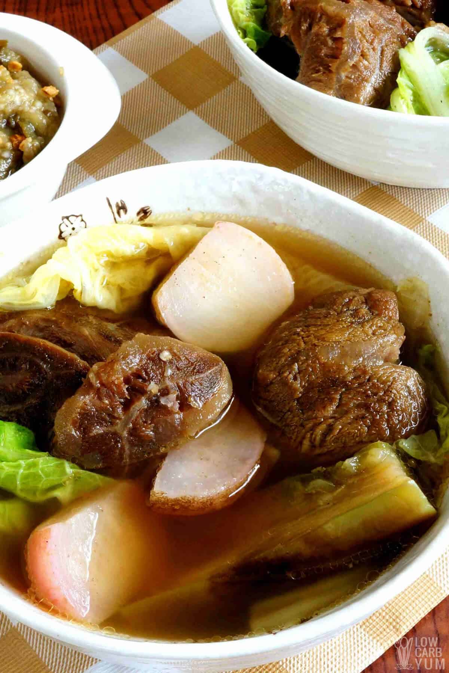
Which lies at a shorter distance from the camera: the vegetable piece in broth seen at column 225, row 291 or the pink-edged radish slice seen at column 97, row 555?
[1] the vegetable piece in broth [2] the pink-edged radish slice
2
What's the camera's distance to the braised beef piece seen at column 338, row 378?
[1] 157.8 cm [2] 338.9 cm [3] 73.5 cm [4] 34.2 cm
4
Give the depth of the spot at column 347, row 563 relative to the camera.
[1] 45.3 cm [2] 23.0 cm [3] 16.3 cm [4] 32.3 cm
4
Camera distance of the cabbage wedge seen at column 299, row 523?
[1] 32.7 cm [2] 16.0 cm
1
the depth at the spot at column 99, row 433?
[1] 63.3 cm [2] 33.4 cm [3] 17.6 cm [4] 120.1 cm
2
